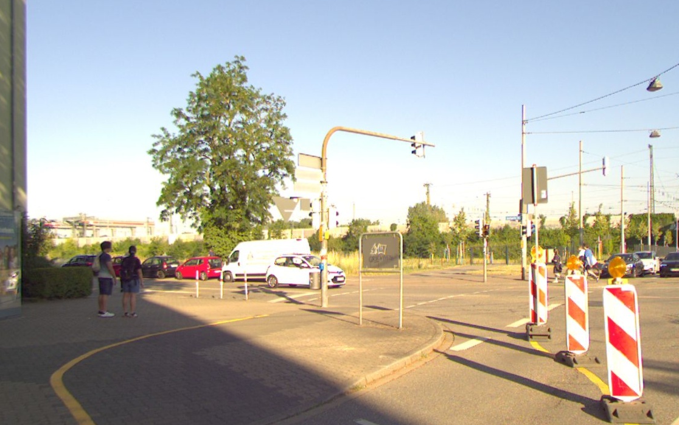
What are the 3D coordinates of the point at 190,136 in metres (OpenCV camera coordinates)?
(-11.17, -5.45, 45.81)

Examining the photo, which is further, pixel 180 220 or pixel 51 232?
pixel 180 220

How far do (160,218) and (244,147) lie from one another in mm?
8341

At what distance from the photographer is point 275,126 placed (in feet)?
147

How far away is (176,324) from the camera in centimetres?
1203

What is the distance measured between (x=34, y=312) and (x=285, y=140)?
3267 cm

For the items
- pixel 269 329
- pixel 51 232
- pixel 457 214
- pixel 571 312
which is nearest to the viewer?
pixel 571 312

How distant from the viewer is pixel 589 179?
168ft

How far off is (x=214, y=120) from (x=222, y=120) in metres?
1.31

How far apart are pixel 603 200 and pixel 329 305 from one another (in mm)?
55445

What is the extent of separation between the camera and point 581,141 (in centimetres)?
5160

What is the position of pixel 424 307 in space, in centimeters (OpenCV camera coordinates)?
(236, 253, 1661)

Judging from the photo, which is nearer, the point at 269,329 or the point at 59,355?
the point at 59,355

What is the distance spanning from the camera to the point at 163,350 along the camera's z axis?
8769mm

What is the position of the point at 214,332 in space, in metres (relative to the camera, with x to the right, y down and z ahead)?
(-2.23, 2.06, 10.72)

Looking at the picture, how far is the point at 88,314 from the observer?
46.6 ft

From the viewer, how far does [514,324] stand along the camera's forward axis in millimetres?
12233

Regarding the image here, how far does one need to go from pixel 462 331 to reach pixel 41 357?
23.2ft

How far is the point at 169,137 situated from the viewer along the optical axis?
160 ft

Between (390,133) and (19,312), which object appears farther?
(390,133)

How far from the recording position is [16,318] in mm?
13071

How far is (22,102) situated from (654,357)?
82.3 feet

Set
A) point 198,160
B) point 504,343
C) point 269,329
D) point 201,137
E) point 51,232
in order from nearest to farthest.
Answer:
1. point 504,343
2. point 269,329
3. point 51,232
4. point 198,160
5. point 201,137
